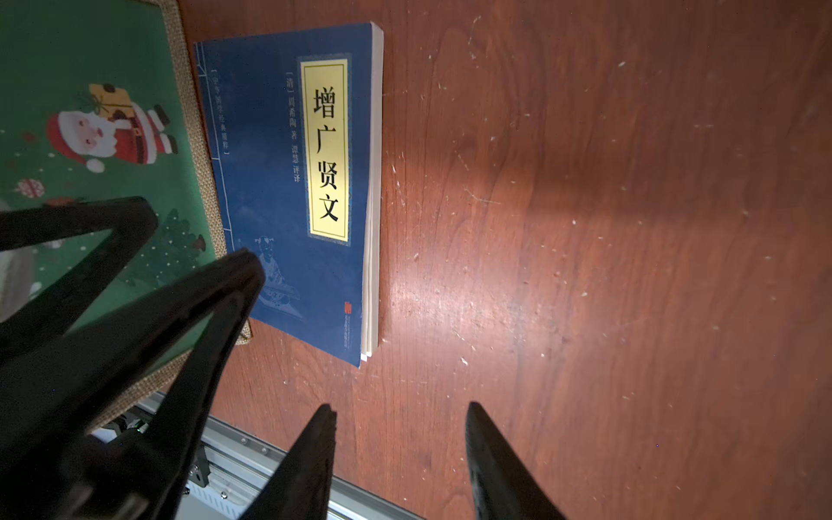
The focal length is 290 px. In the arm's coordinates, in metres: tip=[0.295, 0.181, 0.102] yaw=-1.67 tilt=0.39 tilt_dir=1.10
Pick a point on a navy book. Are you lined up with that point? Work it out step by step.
Navy book: pixel (290, 89)
Where the gripper would land: (462, 301)
Gap right in the image ~ -0.105 m
Gap up in the image ~ 0.110 m
Image right, in the arm's axes = (cos(yaw), sin(yaw)) = (cos(-1.67), sin(-1.67)) = (-0.099, -0.995)
Image up, in the arm's axes = (-sin(yaw), cos(yaw)) = (0.995, -0.099)
Move = gap right * image right + gap up * image up = -0.105 * (-0.099, -0.995) + 0.110 * (0.995, -0.099) = (0.120, 0.094) m
Goal = tip + move = (0.295, 0.181) + (0.120, 0.094) = (0.415, 0.275) m
Length of the move = sqrt(0.120**2 + 0.094**2) = 0.152 m
Lined up (within 0.02 m)? 0.152 >= 0.02, so no
